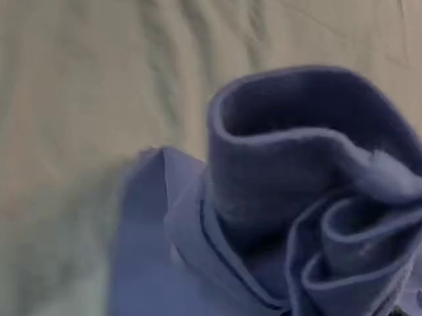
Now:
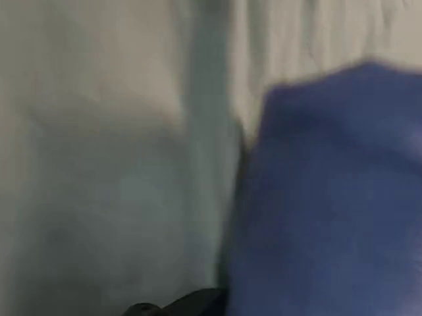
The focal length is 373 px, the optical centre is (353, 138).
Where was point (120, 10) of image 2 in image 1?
[115, 135]
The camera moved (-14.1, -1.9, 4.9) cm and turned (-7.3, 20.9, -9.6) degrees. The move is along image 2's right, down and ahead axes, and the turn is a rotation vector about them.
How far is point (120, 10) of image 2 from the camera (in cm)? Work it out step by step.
Match in image 1: (115, 135)
Lens distortion: too large to triangulate
Depth by eye ≈ 8.4 cm
